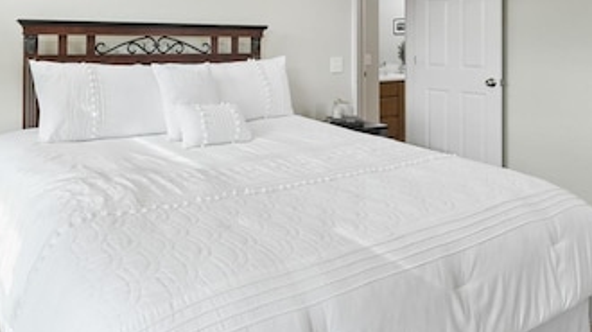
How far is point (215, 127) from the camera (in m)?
2.789
